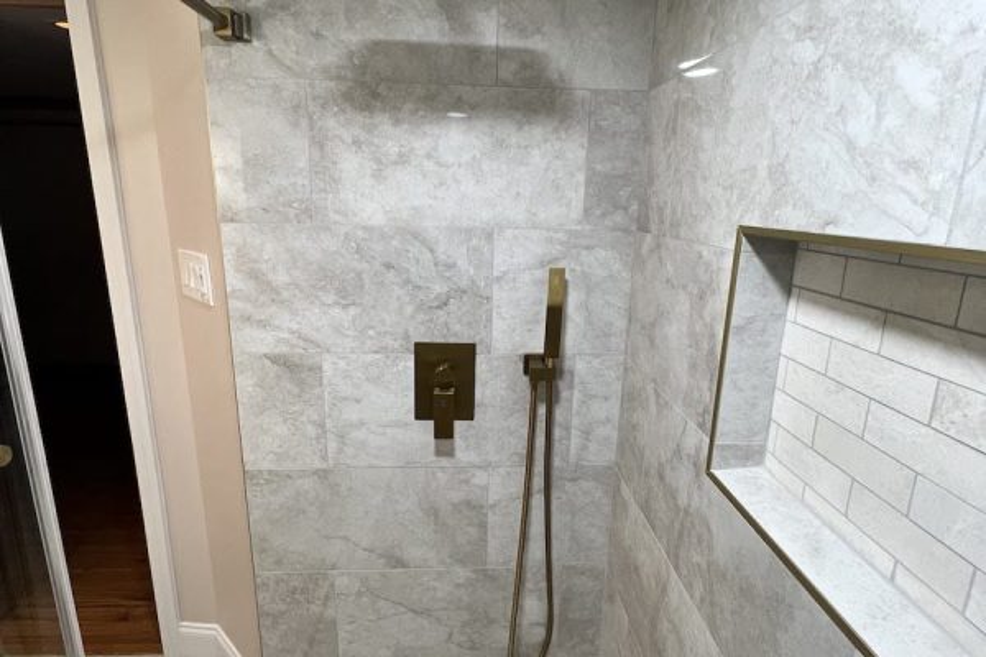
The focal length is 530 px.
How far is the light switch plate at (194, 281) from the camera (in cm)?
142.0
